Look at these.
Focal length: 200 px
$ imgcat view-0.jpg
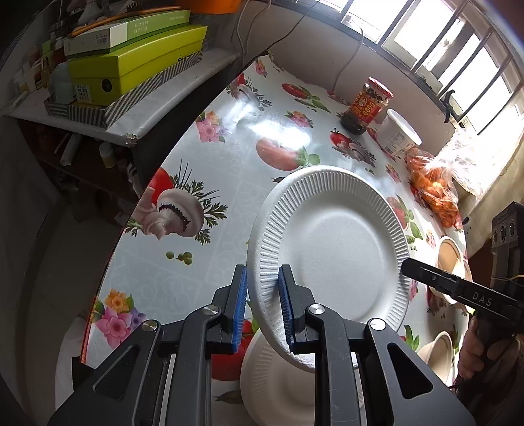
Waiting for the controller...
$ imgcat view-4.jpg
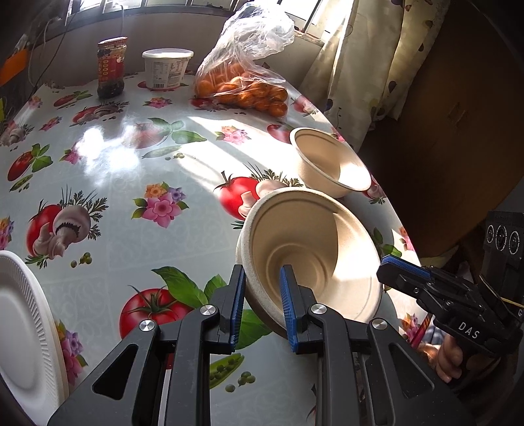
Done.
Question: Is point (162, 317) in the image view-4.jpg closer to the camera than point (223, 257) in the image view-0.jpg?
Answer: Yes

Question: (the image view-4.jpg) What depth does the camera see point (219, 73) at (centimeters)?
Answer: 31.8 centimeters

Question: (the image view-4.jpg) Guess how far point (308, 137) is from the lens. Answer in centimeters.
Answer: 28.3 centimeters

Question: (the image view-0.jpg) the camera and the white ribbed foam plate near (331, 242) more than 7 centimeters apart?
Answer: Yes

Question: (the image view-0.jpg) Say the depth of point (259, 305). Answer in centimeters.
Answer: 11.1 centimeters

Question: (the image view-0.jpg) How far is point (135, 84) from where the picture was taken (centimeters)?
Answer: 21.7 centimeters

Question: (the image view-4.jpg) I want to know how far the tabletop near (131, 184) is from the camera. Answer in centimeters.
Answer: 18.9 centimeters

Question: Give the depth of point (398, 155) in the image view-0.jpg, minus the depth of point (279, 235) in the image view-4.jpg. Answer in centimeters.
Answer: 23.0 centimeters

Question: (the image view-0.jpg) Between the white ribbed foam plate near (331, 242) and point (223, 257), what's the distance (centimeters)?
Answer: 10.1 centimeters

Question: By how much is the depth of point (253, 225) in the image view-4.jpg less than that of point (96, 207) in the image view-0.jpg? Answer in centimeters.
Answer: 54.7 centimeters

